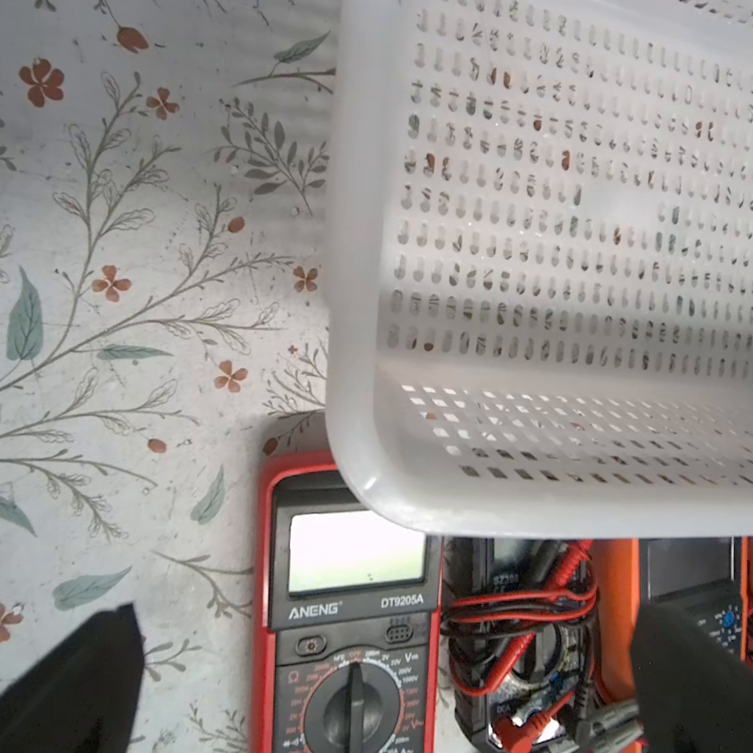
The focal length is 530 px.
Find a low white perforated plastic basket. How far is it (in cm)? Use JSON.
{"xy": [722, 103], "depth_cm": 31.4}
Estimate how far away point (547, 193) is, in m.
0.285
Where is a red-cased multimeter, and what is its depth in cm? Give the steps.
Position in the image: (351, 574)
Edge pixels: (254, 628), (438, 636)
Span in pixels = √((438 − 254)² + (636 − 628)²) = 184 px
Actual span ≈ 8.5 cm
Distance from the camera = focal length × actual span ÷ span in pixels = 530 × 8.5 ÷ 184 = 24.5 cm
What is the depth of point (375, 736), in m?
0.240
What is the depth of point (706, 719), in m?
0.075
